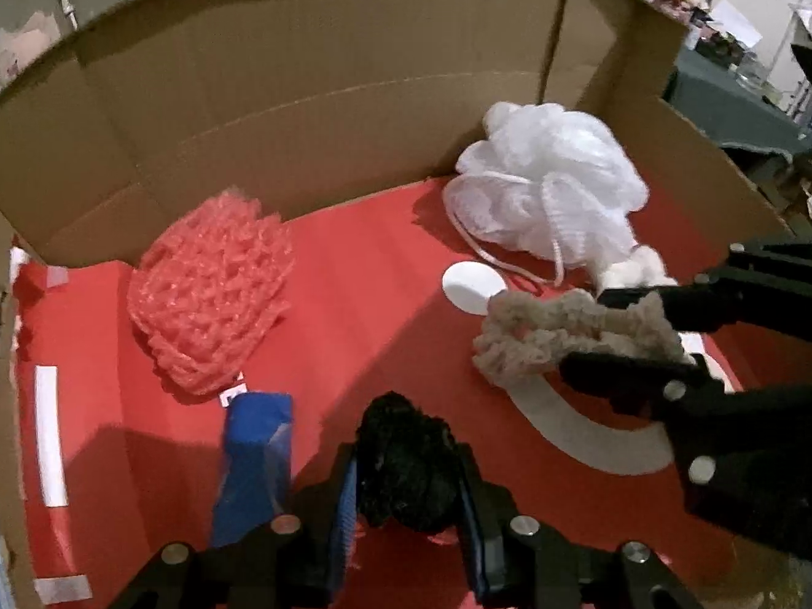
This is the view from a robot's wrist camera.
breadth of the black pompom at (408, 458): 29 millimetres
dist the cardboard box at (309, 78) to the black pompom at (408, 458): 149 millimetres
